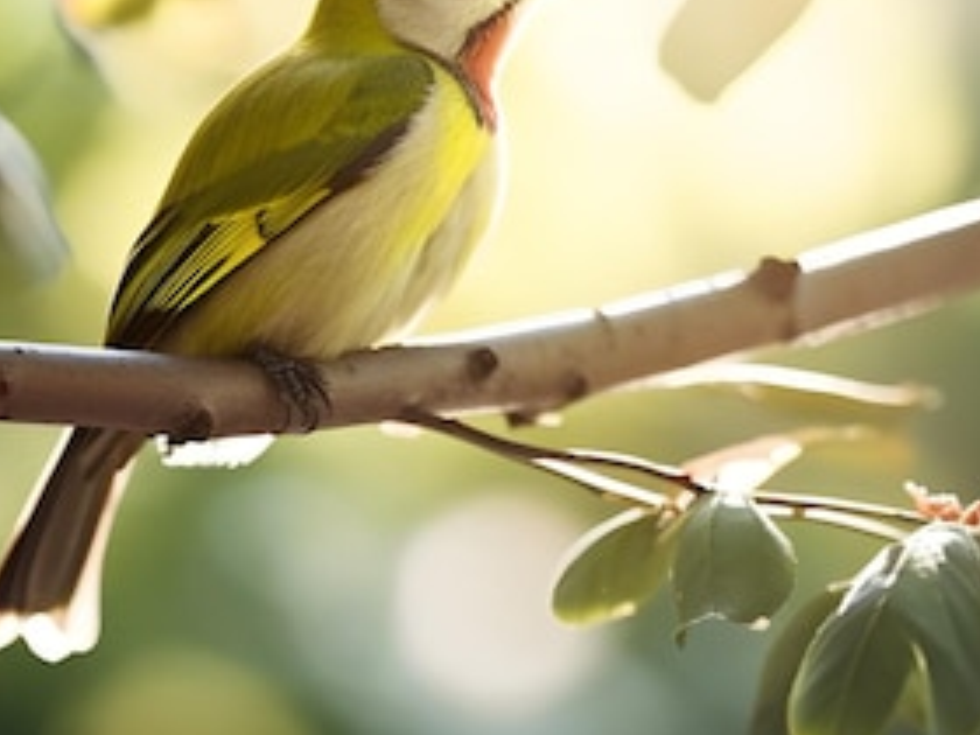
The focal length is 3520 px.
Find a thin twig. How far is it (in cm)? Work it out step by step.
Location: (666, 474)
Edges: (400, 418), (918, 523)
Apparent size = √((918 - 400)² + (523 - 418)²) = 529 px
Actual size ≈ 6.8 cm
Depth = focal length × actual size / apparent size = 3520 × 6.8 / 529 = 45.2 cm
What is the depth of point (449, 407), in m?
0.500
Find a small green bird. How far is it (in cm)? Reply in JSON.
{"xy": [295, 225], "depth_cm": 57.2}
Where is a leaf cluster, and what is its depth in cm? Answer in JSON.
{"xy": [911, 621], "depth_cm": 40.6}
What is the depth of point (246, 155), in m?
0.575
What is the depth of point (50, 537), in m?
0.567
